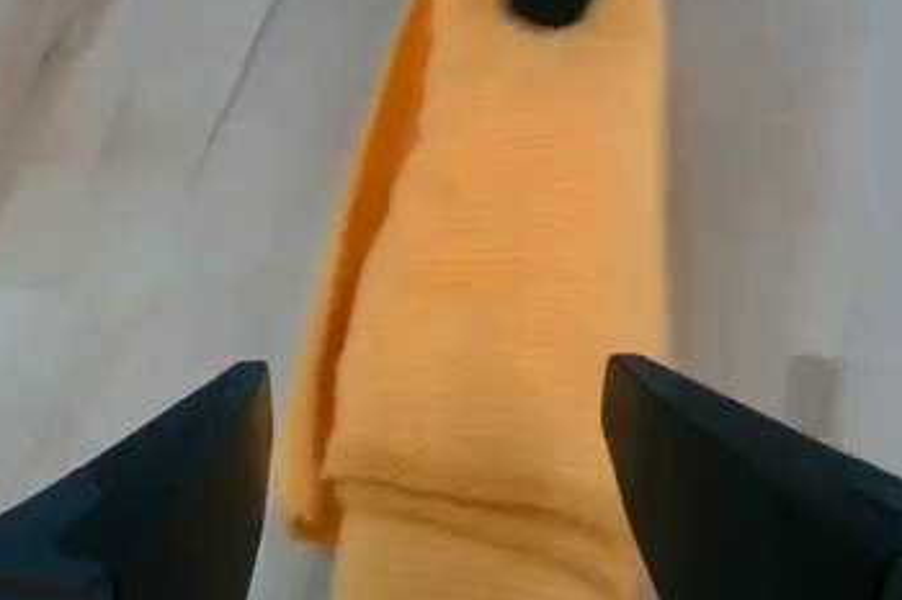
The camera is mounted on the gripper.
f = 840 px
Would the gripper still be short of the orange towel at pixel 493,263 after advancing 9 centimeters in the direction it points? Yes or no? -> No.
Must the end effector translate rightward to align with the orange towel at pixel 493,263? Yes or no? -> Yes.
